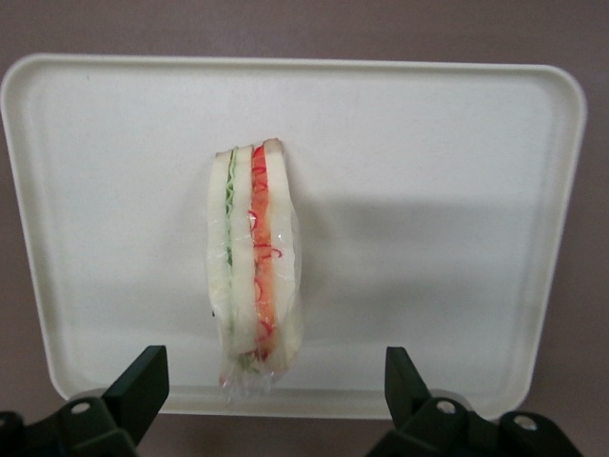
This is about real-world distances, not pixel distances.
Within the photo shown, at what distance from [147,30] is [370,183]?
17.8 centimetres

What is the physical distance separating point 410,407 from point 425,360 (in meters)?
0.20

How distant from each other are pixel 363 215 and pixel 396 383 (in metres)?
0.15

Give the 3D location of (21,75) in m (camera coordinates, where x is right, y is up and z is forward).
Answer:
(-0.185, 0.102, 0.239)

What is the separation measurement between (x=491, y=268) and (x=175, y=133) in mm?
247

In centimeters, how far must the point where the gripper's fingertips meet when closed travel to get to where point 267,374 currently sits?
3.6

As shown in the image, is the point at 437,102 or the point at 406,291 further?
the point at 406,291

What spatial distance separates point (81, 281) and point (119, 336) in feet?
0.17

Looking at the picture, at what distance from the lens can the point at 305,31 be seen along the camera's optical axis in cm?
23.6

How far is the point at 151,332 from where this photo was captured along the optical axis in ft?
0.95

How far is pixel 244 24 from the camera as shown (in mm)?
235

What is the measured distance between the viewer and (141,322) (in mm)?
288

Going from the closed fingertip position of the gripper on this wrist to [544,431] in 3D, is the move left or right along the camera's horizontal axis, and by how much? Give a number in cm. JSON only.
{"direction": "right", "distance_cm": 7.2}

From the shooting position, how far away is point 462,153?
10.00 inches

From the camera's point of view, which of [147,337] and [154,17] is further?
[147,337]

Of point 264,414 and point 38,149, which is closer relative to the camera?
point 38,149

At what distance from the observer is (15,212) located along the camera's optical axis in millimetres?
268

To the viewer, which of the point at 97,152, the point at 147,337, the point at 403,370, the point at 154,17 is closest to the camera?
the point at 403,370

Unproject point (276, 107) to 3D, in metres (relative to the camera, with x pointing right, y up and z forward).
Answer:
(-0.021, 0.085, 0.247)

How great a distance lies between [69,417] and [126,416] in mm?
19

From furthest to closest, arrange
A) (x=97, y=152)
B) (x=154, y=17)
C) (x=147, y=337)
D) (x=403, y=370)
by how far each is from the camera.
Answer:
(x=147, y=337)
(x=97, y=152)
(x=154, y=17)
(x=403, y=370)

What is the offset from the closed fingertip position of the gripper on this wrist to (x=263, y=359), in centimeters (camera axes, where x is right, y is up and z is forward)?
(-1.0, -1.2, 2.4)

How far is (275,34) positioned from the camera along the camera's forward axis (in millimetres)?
237

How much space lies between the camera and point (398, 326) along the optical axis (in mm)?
287

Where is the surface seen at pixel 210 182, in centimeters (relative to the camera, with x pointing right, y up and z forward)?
(-6.2, 3.3, 23.9)

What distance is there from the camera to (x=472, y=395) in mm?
302

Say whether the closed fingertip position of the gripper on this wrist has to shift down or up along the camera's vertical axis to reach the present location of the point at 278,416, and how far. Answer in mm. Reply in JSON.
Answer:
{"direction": "down", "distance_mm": 98}
